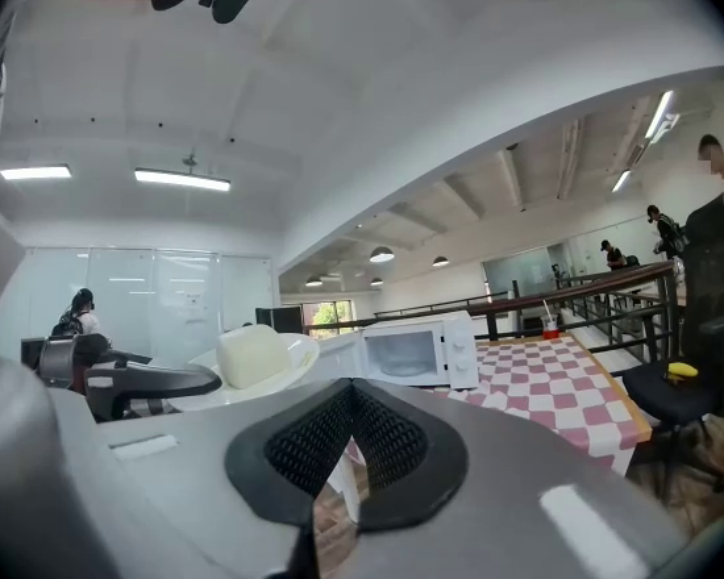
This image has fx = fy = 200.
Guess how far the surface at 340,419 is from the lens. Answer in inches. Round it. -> From the viewpoint of this photo, the surface at 340,419 is 4 in away.
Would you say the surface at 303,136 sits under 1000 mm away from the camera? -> No.
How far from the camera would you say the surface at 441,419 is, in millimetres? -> The distance between the lens and the surface at 441,419 is 68 mm.
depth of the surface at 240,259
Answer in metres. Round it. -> The surface at 240,259 appears at a camera distance of 3.27 m.
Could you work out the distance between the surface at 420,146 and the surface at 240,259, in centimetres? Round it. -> The surface at 240,259 lies at a distance from the surface at 420,146 of about 337 cm.
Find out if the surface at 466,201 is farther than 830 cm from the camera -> No.
